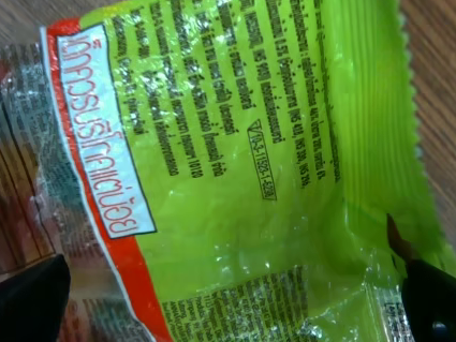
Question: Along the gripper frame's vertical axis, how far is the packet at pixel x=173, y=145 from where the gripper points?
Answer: 34 millimeters up

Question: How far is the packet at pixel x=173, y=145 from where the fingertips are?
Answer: 39 millimeters

